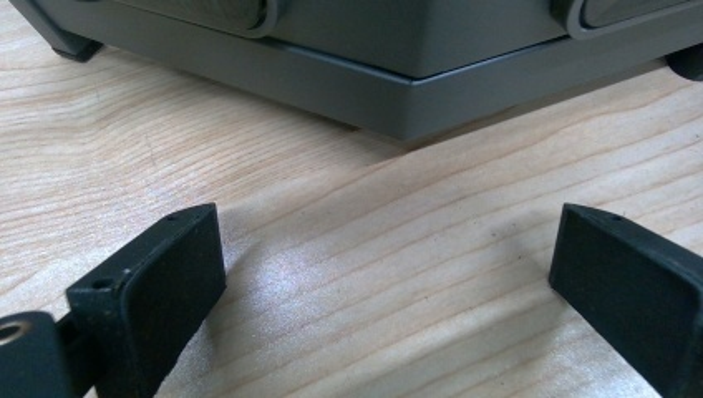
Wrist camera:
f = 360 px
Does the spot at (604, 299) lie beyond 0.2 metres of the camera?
no
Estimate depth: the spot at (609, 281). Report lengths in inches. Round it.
That's 3 inches.
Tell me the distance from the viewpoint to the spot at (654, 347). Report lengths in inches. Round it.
Looks like 3 inches.
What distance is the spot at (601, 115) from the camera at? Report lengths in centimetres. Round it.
Somewhere near 15 centimetres.
